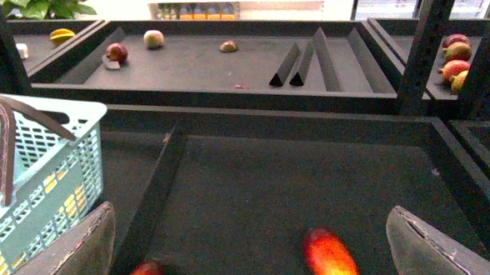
> Is the basket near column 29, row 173 positioned to the left or right of the gripper in this frame?
[A] right [B] left
[B] left
> How far ahead of your fingertips is the basket, counting only the way the gripper faces?
[A] 271 millimetres [B] 697 millimetres [C] 435 millimetres [D] 1118 millimetres
[A] 271 millimetres
